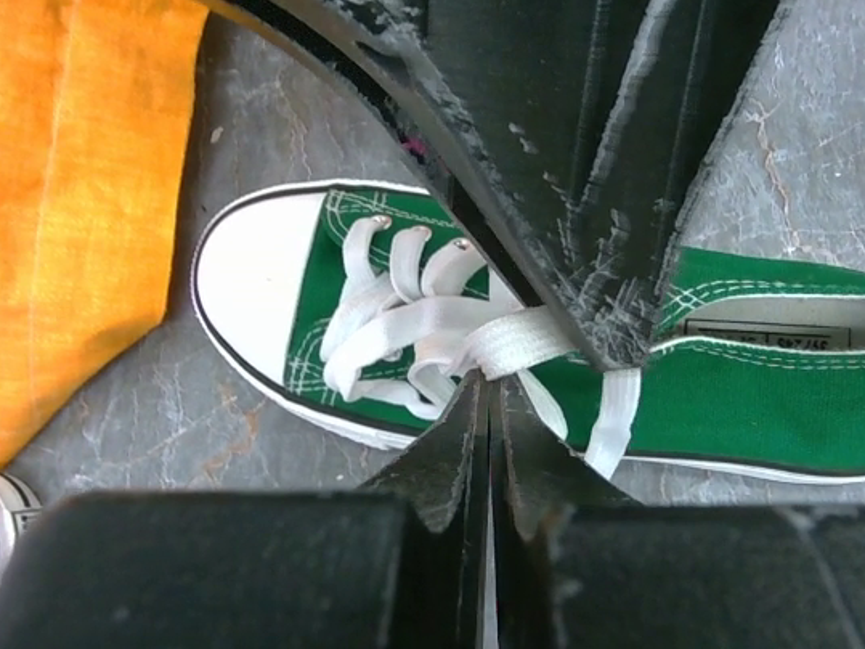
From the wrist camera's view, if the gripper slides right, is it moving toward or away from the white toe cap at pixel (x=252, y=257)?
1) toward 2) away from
2)
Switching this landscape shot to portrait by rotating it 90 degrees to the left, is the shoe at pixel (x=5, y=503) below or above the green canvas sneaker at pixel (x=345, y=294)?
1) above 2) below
2)
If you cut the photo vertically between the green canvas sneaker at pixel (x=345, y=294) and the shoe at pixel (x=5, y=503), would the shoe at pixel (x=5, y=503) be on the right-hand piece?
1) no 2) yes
1)
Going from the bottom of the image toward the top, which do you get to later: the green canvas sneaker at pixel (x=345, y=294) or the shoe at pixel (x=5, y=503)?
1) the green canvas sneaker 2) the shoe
1)
